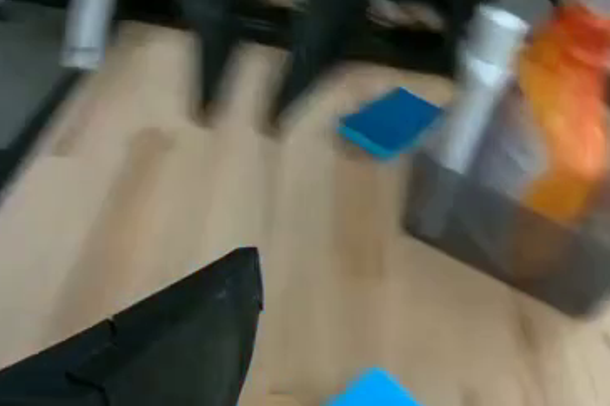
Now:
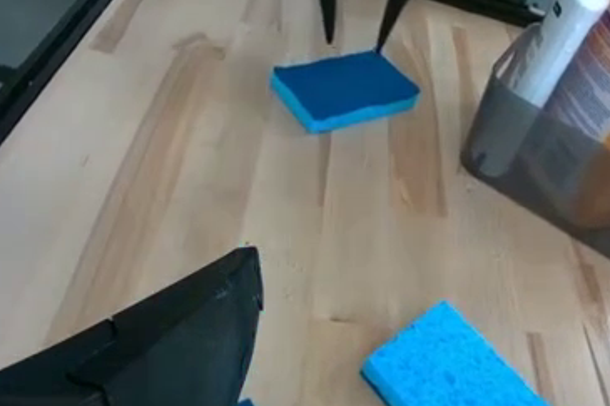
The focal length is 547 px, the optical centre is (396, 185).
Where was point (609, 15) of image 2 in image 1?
[517, 86]
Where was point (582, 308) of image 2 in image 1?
[518, 359]
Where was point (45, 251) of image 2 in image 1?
[2, 357]
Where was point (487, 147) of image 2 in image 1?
[422, 212]
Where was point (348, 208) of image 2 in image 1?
[291, 283]
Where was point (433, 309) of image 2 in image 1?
[367, 376]
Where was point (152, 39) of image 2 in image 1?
[107, 138]
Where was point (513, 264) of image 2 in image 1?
[451, 321]
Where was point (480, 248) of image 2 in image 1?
[419, 308]
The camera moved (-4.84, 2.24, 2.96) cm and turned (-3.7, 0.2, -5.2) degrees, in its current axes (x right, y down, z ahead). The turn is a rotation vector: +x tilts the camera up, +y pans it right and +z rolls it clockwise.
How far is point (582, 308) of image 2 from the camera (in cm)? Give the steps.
In image 1: (518, 359)
Lens distortion: small
Corrected for the turn = (518, 359) rotated by (3.7, -0.2, 5.2) degrees = (499, 331)
Parallax in x = 499 - 582 = -83 px
Pixels from centre = 499 - 396 = 103 px
Depth = (focal length · move right - pixels from centre · move ahead) / parallax = (547 · (-4.84) - 103 · 2.96) / (-83) = (-2647.48 - 304.88) / (-83) = -2952.36 / (-83) = 35.6 cm
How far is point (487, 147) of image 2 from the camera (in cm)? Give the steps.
In image 1: (422, 212)
Lens distortion: small
Corrected for the turn = (422, 212) rotated by (3.7, -0.2, 5.2) degrees = (419, 179)
Parallax in x = 419 - 487 = -68 px
Pixels from centre = 419 - 396 = 23 px
Depth = (focal length · move right - pixels from centre · move ahead) / parallax = (547 · (-4.84) - 23 · 2.96) / (-68) = (-2647.48 - 68.08) / (-68) = -2715.56 / (-68) = 39.9 cm
